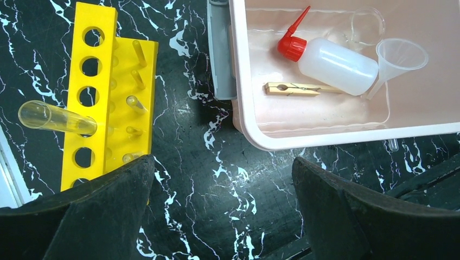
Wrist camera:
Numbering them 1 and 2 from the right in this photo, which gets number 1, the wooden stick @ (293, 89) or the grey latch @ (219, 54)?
the wooden stick
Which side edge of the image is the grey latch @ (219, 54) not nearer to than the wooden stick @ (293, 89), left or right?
right
